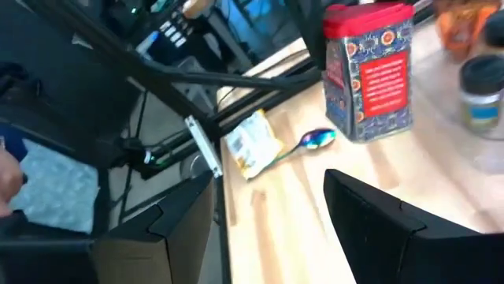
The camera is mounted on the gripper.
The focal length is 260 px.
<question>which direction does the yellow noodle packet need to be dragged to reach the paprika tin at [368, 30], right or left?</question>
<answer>right</answer>
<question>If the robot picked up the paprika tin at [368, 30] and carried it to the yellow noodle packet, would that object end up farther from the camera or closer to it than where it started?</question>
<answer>farther</answer>
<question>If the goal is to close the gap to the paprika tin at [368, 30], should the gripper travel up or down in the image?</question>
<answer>up</answer>
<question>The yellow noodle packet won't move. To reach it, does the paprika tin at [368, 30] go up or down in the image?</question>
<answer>down</answer>
